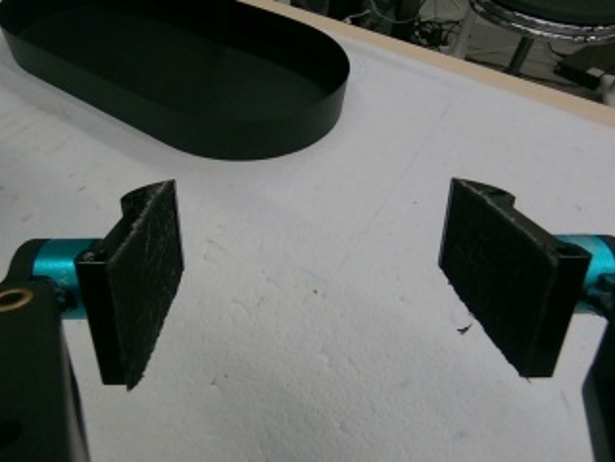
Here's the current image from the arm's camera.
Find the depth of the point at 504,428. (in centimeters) 16.8 centimeters
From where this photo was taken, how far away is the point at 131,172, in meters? 0.242 meters
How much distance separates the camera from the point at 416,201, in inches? 9.8 inches
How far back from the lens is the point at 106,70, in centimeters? 31.5 centimeters
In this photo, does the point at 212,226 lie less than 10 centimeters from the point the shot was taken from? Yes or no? no
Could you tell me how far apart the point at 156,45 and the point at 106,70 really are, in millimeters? 55 millimeters
